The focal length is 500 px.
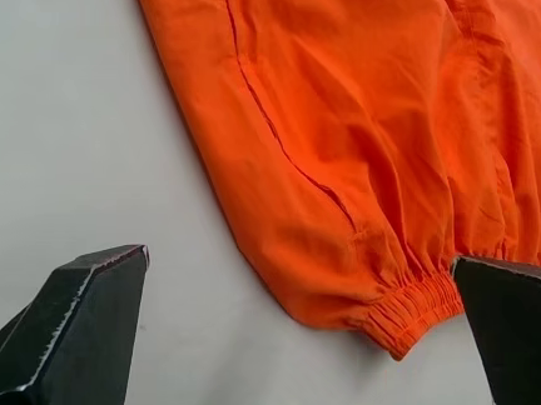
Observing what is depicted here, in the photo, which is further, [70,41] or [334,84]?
[334,84]

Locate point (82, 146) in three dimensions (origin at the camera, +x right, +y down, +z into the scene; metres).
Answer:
(-0.064, -0.019, 0.168)

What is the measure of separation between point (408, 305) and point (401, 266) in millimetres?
18

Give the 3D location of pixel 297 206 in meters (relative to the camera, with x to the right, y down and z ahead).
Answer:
(0.010, 0.002, 0.191)

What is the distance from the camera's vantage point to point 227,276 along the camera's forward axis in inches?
7.51

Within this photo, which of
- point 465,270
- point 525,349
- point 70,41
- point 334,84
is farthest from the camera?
point 334,84

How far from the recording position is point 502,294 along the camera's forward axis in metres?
0.082

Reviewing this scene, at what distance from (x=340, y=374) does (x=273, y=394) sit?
3.9 centimetres

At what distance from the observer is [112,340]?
0.256 feet

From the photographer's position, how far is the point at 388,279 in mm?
220

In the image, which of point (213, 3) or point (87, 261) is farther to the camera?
point (213, 3)

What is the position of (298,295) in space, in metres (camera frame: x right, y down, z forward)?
(0.011, 0.037, 0.195)

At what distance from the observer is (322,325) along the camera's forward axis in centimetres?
20.4

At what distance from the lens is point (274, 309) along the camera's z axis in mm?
202

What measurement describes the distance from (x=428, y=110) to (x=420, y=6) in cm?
7.0

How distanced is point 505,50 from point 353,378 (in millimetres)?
234

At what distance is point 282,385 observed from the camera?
193 millimetres

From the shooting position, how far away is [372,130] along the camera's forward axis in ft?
0.753

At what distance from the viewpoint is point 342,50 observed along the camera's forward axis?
24.8 centimetres

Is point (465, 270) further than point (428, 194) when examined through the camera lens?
No

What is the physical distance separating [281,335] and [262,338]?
0.033 feet

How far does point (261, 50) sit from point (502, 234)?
0.564 feet

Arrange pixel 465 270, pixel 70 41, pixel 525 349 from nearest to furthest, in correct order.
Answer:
pixel 525 349, pixel 465 270, pixel 70 41
